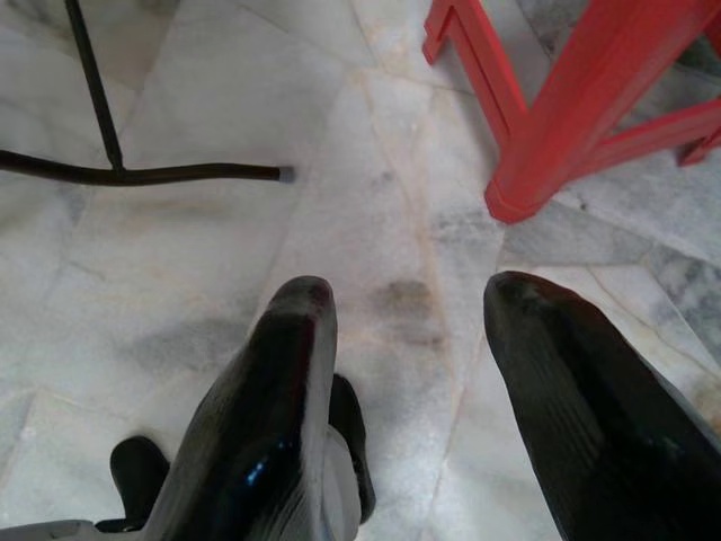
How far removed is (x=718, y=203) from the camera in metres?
0.689

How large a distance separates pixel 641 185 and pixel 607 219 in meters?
0.078

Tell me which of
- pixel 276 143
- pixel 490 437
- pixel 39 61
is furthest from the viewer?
pixel 39 61

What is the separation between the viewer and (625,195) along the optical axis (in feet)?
2.272

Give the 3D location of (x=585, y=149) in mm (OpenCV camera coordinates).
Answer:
(241, -126, 486)

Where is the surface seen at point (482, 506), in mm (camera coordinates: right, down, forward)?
(164, 322, 612)

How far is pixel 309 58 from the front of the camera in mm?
751

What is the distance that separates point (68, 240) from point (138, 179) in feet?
0.746

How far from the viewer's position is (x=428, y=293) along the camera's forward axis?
0.666 metres

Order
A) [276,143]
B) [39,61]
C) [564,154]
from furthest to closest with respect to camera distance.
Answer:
[39,61] → [276,143] → [564,154]

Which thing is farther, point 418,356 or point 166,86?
point 166,86

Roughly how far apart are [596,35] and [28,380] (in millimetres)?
829

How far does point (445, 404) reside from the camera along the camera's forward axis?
25.06 inches

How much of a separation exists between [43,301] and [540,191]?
0.737m

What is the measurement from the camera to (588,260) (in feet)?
2.216

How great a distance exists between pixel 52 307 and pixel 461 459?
2.113 feet

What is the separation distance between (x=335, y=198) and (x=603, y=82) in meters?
0.400

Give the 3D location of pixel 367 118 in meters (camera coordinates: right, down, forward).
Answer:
(0.011, -0.236, 0.723)

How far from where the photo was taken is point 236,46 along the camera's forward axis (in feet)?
2.527

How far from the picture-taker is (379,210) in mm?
693

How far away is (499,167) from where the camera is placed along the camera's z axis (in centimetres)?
61.8

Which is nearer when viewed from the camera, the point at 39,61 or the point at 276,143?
the point at 276,143

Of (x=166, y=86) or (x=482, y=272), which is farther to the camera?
(x=166, y=86)
